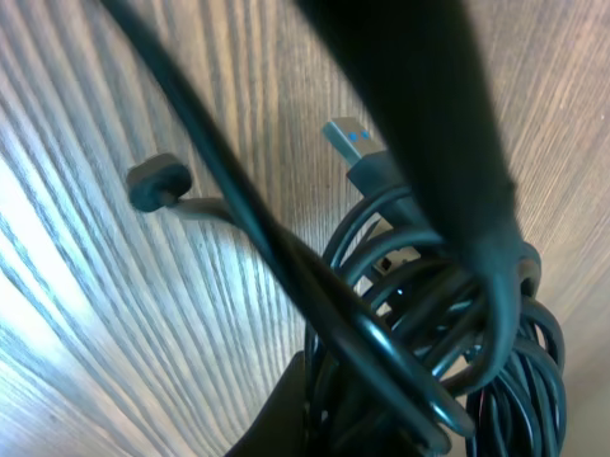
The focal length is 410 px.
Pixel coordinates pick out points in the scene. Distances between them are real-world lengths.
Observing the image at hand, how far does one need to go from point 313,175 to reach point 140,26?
0.086 meters

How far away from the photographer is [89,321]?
21.2cm

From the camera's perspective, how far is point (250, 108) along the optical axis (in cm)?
15.3

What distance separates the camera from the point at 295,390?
0.073 metres

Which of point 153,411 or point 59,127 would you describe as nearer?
point 59,127

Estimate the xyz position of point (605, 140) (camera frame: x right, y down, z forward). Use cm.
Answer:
(16.8, -4.9, 21.7)

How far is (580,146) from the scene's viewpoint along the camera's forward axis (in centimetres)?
21.5

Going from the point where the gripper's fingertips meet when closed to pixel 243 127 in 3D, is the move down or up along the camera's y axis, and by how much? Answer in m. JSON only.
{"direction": "up", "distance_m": 0.072}

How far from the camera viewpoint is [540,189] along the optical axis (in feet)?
0.765

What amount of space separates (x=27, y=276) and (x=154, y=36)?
0.391 feet

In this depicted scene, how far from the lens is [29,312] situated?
0.647 ft

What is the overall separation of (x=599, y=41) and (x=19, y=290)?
0.902 feet

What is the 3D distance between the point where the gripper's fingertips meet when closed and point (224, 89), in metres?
0.102

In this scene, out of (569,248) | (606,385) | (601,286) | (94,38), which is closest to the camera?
(94,38)

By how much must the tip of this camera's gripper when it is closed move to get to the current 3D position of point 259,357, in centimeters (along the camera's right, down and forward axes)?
(-3.5, 5.3, 18.6)

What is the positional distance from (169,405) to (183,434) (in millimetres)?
57

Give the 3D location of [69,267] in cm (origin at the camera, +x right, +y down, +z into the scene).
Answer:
(-10.1, 1.7, 18.4)

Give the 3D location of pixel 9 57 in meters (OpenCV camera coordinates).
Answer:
(-0.085, -0.049, 0.124)

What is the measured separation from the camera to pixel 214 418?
0.328m

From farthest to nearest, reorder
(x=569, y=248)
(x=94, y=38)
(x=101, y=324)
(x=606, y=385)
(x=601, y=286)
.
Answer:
1. (x=606, y=385)
2. (x=601, y=286)
3. (x=569, y=248)
4. (x=101, y=324)
5. (x=94, y=38)

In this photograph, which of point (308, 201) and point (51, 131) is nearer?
point (51, 131)

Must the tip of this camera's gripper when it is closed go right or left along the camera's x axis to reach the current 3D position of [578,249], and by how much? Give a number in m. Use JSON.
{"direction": "right", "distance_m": 0.202}

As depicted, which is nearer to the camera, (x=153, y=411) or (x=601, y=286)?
(x=153, y=411)

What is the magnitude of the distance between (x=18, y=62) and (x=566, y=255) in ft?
1.109

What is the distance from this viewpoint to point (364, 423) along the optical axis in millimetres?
62

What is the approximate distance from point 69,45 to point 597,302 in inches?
18.18

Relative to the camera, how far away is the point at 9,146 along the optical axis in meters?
0.141
